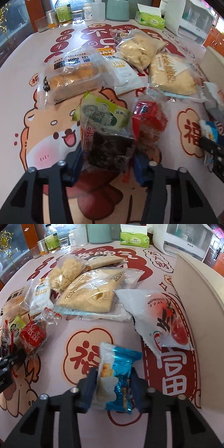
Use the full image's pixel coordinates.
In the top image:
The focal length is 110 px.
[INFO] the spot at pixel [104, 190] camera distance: 100 millimetres
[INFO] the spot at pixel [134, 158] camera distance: 94 millimetres
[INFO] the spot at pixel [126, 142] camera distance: 94 millimetres
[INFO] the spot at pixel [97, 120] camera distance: 112 millimetres
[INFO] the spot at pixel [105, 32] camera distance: 277 millimetres
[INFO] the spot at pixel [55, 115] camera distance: 140 millimetres
